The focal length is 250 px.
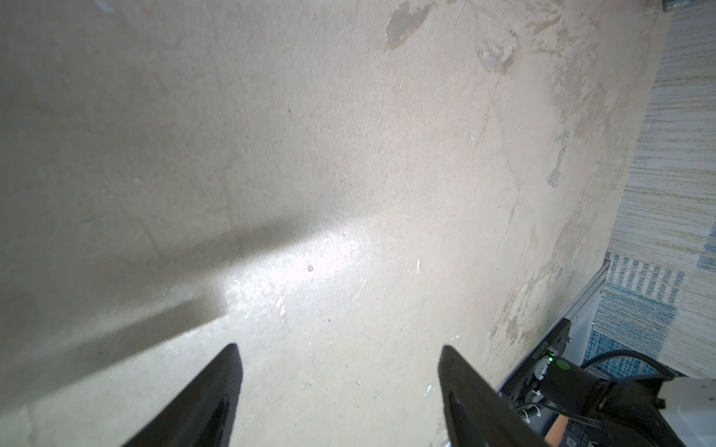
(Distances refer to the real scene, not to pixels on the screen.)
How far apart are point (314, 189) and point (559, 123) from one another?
25.6 cm

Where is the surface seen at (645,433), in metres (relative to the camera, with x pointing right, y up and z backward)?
(0.339, -0.232, -0.287)

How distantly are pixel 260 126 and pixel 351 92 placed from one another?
4.5 centimetres

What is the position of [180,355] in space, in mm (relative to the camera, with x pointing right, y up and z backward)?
(-70, -53, -102)

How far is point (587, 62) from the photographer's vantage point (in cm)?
24.0

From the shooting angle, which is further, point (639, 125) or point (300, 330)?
point (639, 125)

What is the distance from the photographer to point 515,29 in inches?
6.63

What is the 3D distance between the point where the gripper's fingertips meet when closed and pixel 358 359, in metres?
0.075

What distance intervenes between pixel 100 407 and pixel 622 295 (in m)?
0.791

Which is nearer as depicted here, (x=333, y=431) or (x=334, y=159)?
(x=334, y=159)

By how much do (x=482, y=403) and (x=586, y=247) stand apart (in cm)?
46.1

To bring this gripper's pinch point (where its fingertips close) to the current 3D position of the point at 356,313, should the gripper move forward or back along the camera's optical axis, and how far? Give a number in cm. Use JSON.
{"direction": "forward", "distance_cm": 5.6}

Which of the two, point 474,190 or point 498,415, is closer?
point 498,415

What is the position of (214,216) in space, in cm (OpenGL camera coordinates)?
(-5.3, 0.0, -9.7)

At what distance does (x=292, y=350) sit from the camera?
0.131 meters

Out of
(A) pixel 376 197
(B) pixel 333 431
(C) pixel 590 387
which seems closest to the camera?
(A) pixel 376 197

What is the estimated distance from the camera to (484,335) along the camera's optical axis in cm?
25.8

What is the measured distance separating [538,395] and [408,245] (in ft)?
1.359

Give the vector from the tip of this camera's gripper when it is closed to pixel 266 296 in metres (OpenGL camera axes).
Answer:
(-0.039, 0.016, -0.021)

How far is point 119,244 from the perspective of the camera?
0.083m

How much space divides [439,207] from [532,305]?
0.248 meters

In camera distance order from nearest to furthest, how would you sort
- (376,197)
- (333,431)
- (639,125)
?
(376,197)
(333,431)
(639,125)

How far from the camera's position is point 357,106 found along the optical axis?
0.118 m

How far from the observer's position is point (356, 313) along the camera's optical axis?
0.150 m

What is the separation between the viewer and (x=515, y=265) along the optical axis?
0.258 m

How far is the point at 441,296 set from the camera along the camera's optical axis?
0.644ft

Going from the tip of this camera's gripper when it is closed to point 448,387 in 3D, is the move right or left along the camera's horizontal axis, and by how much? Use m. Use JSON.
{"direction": "right", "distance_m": 0.034}
